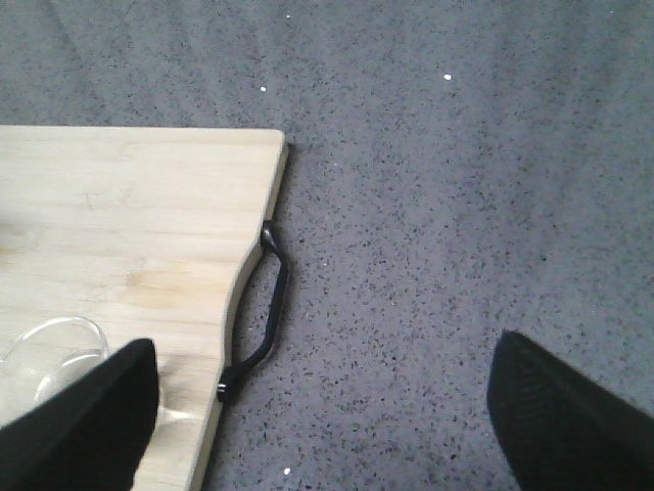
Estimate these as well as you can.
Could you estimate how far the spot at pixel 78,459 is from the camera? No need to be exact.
Around 8 cm.
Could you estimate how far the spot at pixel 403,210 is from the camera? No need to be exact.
Around 33 cm.
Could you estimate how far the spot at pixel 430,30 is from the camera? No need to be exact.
Around 45 cm.
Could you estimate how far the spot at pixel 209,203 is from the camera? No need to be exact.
Around 33 cm.
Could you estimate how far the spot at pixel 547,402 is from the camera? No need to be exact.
Around 9 cm.
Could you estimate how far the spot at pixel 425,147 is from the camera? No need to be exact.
Around 36 cm.
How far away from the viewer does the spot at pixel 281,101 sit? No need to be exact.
Around 42 cm.
